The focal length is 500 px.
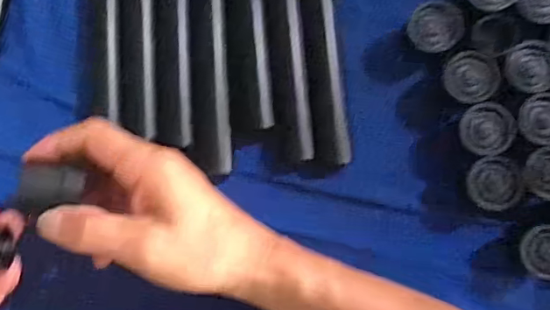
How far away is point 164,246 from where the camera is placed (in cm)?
26.9

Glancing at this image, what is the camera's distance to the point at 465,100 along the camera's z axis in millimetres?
331

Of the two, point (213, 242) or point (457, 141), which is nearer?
point (213, 242)

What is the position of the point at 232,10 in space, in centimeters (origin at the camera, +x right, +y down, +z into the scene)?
(-3.0, -10.3, 35.7)

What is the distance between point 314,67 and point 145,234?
6.46 inches

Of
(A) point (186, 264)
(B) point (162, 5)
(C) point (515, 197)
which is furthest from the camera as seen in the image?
(B) point (162, 5)

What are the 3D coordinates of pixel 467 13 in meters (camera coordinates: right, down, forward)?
(0.129, -0.095, 0.338)

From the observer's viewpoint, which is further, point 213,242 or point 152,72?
point 152,72

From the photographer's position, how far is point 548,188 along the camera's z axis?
319 millimetres

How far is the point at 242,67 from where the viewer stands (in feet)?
1.16

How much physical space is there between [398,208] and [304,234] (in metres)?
0.07

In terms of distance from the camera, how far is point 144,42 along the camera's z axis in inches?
14.06

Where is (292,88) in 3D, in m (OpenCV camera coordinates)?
(0.012, -0.047, 0.351)

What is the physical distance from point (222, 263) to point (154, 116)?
4.86 inches

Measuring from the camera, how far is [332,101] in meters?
0.35

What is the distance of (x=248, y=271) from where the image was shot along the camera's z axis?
29.0 centimetres

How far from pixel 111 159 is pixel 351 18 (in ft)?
0.62

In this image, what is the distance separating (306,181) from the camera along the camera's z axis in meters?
0.36

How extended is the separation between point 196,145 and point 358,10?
148mm

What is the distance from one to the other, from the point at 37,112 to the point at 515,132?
1.090ft

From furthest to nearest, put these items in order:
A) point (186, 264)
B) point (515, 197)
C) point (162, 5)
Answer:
point (162, 5), point (515, 197), point (186, 264)

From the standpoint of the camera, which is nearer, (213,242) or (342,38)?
(213,242)

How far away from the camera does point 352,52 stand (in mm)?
352
